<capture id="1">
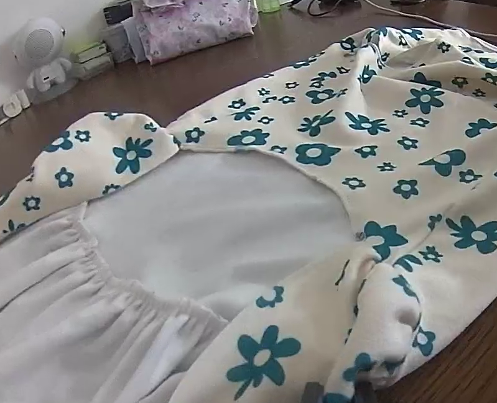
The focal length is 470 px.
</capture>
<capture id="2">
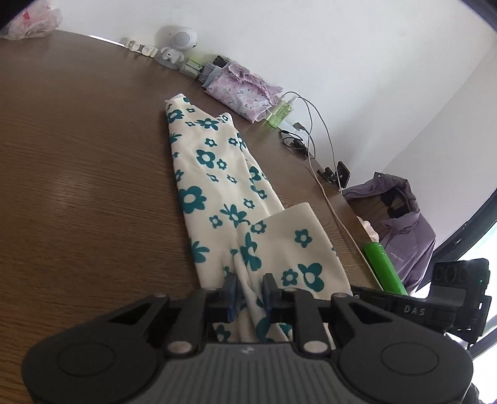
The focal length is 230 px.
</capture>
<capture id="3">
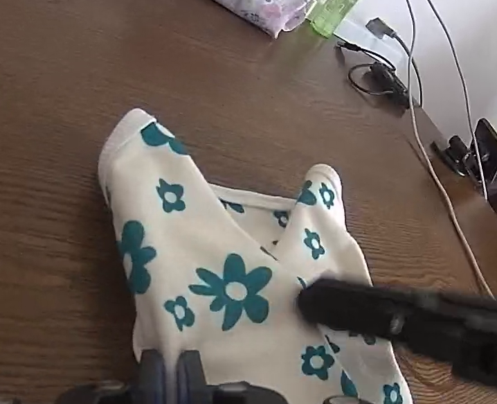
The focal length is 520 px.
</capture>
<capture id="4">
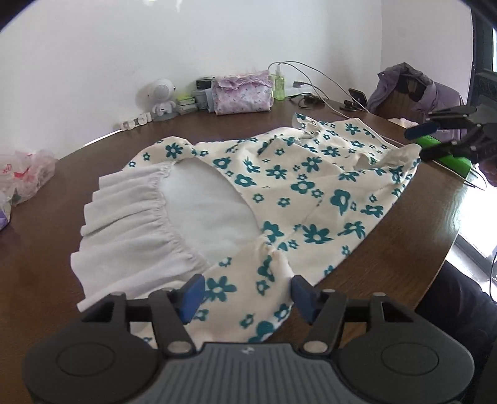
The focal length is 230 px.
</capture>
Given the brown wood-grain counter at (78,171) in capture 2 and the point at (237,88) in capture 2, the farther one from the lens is the point at (237,88) in capture 2.
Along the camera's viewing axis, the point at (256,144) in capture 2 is 18.1 inches out.
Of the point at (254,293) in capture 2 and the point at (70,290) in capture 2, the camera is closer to the point at (70,290) in capture 2.
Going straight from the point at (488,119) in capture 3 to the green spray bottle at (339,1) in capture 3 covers 26.3 inches.
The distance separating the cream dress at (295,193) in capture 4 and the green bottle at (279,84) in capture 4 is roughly 24.1 inches.
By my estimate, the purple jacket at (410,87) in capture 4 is 28.9 inches from the camera.
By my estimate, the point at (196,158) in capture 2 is 9.3 inches from the camera.
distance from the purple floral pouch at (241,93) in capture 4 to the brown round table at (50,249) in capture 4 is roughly 22.4 inches
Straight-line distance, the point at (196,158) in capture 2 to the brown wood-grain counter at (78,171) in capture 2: 4.9 inches.
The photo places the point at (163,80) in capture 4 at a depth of 22.3 inches.
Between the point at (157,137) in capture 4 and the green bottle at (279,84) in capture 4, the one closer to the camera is the point at (157,137) in capture 4.
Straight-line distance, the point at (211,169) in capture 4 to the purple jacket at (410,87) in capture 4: 41.6 inches.
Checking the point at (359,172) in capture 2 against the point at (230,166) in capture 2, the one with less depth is the point at (230,166) in capture 2.
